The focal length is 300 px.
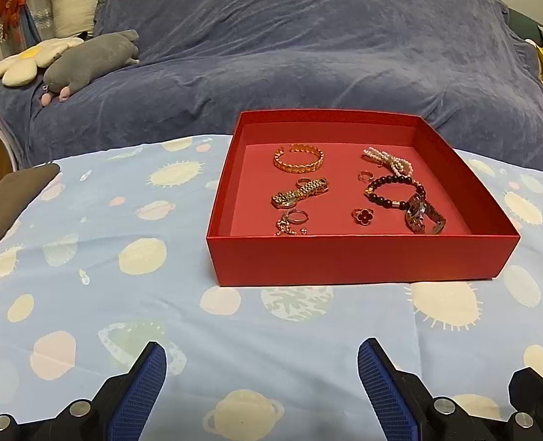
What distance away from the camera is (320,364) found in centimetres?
16.9

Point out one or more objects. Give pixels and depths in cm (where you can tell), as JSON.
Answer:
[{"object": "gold watch", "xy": [300, 193], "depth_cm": 30.0}, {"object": "blue-covered sofa", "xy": [311, 45], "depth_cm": 98.6}, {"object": "dark bead bracelet", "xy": [393, 190]}, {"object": "grey phone", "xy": [0, 208]}, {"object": "gold bangle", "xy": [298, 158]}, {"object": "red box", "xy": [360, 257], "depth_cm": 19.8}]

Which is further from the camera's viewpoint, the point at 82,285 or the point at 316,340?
the point at 82,285

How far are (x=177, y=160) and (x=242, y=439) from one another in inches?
13.09

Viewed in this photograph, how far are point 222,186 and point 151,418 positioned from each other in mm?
180

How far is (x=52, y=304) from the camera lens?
207mm

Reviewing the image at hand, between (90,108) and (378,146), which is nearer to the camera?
(378,146)

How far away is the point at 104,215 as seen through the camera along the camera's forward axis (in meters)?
0.30

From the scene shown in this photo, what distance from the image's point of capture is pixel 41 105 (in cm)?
85.2

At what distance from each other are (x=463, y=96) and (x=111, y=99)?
1.06 m

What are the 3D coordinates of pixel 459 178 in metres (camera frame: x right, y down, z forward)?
(0.196, -0.051, 0.276)

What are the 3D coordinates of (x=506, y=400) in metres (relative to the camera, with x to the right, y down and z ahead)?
(0.161, 0.111, 0.131)

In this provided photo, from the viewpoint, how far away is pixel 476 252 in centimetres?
19.1

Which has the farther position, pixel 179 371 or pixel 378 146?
pixel 378 146

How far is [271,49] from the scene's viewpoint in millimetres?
990

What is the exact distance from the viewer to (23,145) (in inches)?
33.29

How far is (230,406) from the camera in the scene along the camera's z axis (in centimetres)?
14.9

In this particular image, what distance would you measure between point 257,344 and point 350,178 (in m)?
0.21
